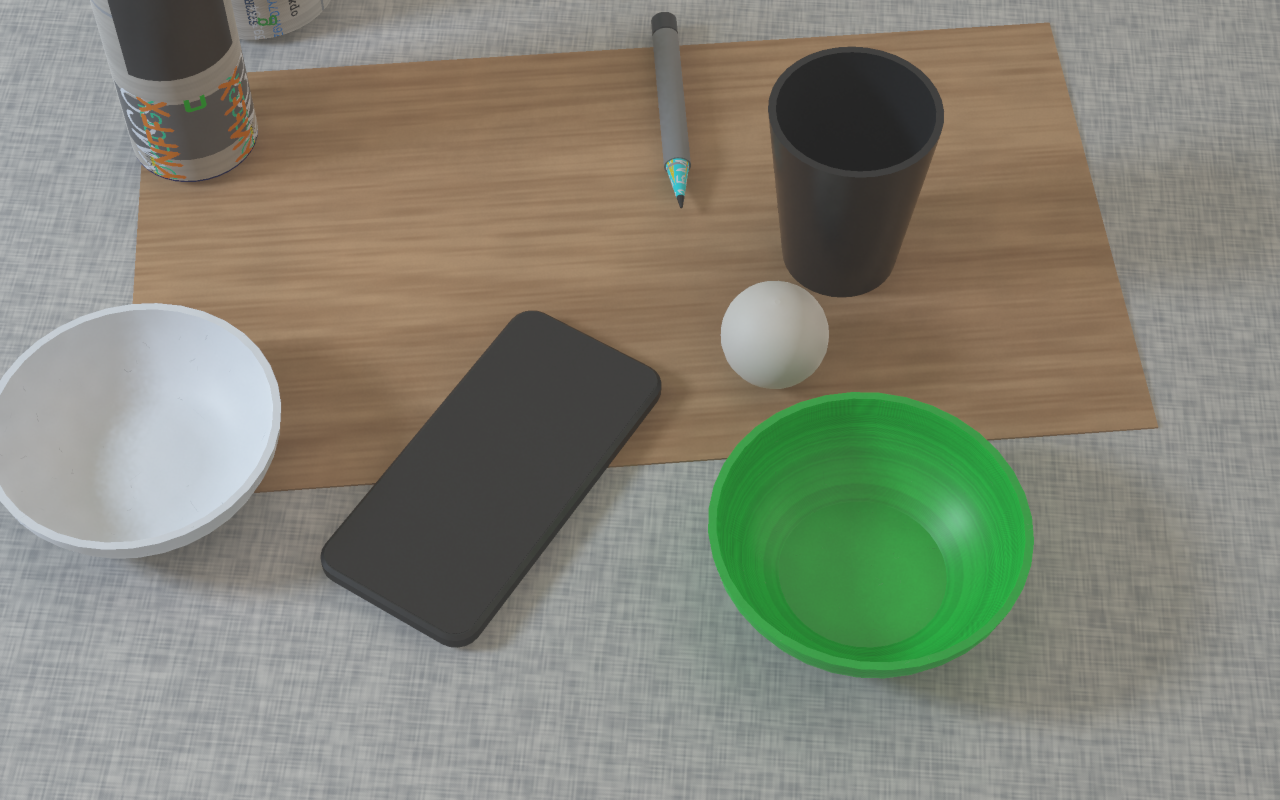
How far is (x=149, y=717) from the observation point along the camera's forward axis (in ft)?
2.499

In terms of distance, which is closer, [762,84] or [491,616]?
[491,616]

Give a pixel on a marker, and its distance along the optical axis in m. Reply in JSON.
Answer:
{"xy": [671, 101], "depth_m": 0.913}

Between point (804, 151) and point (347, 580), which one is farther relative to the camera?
point (804, 151)

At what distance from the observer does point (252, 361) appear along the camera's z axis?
0.814 metres

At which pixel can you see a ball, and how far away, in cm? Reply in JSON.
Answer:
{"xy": [774, 334], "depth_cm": 81.0}

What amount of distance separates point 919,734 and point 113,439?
32.4 centimetres

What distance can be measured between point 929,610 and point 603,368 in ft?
0.521

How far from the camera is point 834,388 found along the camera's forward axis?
842mm

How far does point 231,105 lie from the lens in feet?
2.875

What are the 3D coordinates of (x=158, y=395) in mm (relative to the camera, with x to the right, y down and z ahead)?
(-187, -2, 834)

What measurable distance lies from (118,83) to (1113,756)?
1.524 ft

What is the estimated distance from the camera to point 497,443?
0.817m

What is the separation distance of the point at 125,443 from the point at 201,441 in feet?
0.095

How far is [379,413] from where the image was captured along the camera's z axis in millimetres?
835

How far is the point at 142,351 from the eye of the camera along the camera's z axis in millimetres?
832

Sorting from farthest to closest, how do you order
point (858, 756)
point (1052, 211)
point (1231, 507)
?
point (1052, 211) → point (1231, 507) → point (858, 756)

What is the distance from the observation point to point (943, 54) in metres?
0.944

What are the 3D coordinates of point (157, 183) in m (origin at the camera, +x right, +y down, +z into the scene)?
(-0.202, -0.091, 0.902)
